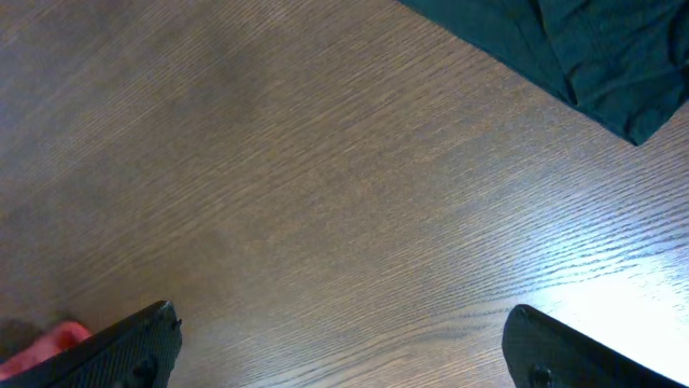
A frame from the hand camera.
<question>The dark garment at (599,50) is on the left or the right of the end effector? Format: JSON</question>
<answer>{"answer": "right"}</answer>
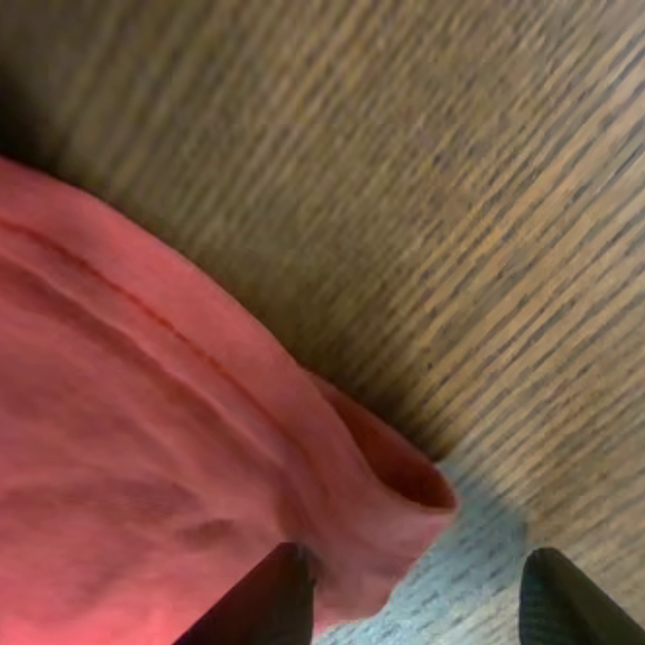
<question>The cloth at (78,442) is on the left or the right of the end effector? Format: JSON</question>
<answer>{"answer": "left"}</answer>
